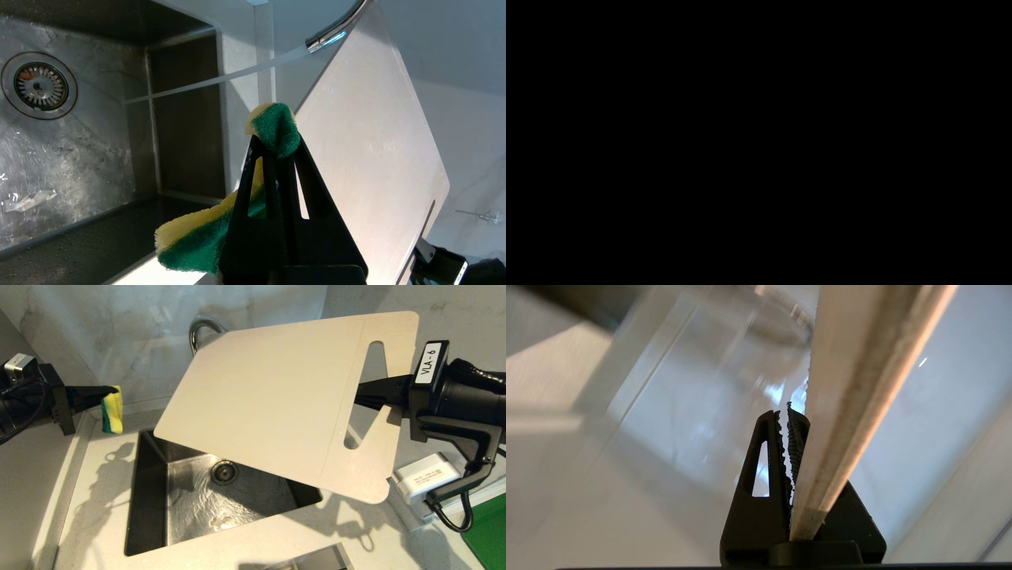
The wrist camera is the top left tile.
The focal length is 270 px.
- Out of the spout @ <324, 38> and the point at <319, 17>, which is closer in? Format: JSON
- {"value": "spout @ <324, 38>"}
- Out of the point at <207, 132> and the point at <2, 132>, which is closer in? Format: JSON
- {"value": "point at <2, 132>"}
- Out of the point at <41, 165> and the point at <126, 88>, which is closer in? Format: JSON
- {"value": "point at <41, 165>"}
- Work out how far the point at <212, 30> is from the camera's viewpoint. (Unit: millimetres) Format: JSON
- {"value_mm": 595}
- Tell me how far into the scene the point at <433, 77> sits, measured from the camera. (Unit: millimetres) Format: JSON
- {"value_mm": 567}
